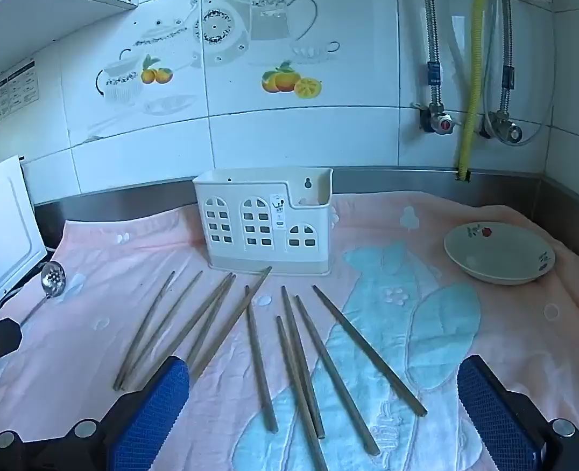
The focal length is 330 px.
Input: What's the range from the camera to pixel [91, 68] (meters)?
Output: 0.512
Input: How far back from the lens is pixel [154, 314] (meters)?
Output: 0.417
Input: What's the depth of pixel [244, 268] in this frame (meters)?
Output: 0.490
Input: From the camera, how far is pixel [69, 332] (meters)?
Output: 0.386
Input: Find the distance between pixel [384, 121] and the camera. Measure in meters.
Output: 0.535
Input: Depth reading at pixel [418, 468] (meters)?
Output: 0.202
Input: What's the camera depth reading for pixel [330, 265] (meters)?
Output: 0.494
